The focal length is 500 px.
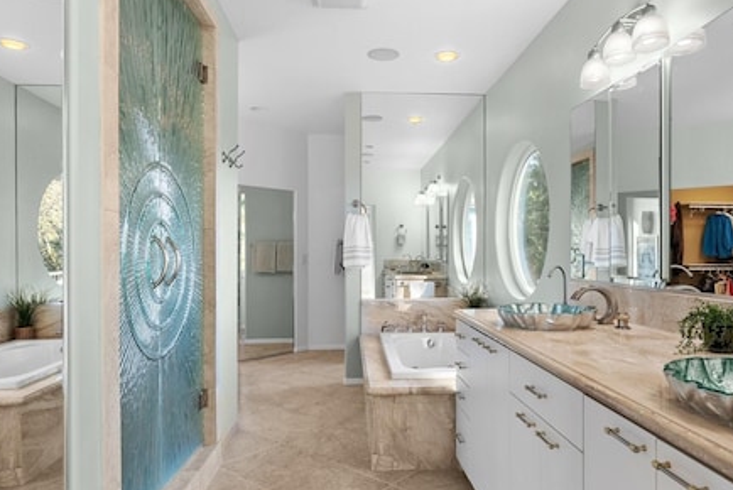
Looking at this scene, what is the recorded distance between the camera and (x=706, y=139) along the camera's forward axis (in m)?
1.72

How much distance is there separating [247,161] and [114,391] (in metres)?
4.29

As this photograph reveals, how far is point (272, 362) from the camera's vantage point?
5.52 metres

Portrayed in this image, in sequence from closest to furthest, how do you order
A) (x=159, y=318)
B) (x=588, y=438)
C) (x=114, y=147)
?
(x=588, y=438) < (x=114, y=147) < (x=159, y=318)

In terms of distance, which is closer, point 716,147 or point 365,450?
point 716,147

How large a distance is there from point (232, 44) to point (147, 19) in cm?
127

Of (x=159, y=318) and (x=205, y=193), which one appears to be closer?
(x=159, y=318)

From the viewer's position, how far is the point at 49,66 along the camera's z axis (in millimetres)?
1310

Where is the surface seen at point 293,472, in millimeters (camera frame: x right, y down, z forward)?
(-401, 1251, 2730)

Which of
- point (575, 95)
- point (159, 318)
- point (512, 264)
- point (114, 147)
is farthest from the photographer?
point (512, 264)

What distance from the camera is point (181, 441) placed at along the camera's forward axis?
2.46m

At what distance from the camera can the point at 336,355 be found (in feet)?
19.1

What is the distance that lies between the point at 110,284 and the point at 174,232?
834 millimetres

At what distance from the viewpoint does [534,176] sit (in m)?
3.59

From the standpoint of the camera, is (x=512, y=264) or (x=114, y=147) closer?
(x=114, y=147)

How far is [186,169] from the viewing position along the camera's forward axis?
2.55m

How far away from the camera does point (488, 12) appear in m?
3.00

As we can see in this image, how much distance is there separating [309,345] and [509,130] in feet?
11.6

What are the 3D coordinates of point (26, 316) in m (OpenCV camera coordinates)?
(-0.83, 0.18, 1.24)

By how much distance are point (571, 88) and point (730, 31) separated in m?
1.17

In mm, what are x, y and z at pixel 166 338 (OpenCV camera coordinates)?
(-895, 423, 2263)

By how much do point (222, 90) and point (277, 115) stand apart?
230 centimetres

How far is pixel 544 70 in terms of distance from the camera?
3164mm
